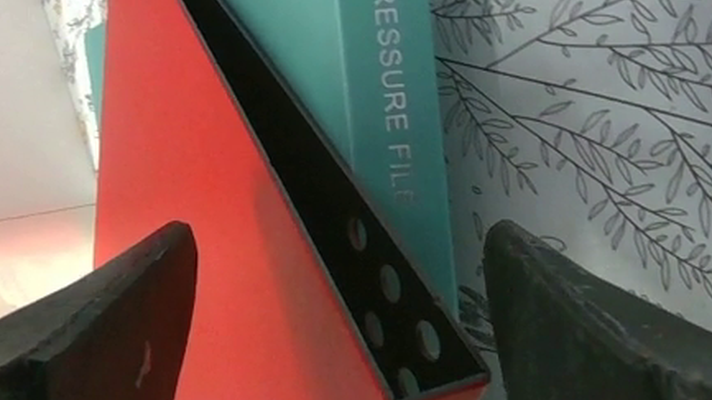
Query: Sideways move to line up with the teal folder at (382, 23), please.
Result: Right by 9 mm
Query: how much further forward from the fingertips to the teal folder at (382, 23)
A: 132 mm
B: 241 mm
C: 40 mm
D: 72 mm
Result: C
